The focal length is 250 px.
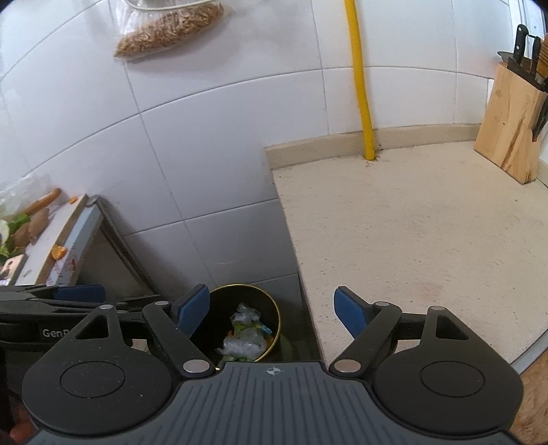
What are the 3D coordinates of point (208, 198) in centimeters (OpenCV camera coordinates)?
(-13.0, -6.7, 50.9)

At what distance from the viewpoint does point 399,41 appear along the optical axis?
1.112 feet

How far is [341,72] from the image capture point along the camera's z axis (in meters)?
0.38

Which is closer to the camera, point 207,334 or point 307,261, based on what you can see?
point 307,261

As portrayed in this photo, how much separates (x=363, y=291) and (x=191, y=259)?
46.4 centimetres

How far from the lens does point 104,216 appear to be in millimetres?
462

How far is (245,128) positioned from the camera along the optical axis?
429mm

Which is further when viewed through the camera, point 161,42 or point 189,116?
point 189,116

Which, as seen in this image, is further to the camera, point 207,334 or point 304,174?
point 207,334

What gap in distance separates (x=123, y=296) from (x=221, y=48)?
69.5 centimetres

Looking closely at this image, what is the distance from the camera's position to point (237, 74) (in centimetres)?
36.5

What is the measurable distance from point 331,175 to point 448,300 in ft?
0.91

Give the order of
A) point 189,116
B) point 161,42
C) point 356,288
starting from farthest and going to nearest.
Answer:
point 189,116
point 161,42
point 356,288

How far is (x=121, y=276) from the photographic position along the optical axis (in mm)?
610

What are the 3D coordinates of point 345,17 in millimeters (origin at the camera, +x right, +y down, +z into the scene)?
(123, -362, 312)

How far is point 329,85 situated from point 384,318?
429mm

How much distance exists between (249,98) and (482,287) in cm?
43.4

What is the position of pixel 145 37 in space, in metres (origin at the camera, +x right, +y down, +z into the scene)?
(-0.191, -0.291, 0.268)

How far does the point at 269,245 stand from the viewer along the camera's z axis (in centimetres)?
60.9

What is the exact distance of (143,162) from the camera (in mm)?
436

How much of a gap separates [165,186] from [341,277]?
1.257ft

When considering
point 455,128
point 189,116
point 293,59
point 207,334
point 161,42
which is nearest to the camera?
point 161,42

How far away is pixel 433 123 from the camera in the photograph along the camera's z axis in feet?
1.48
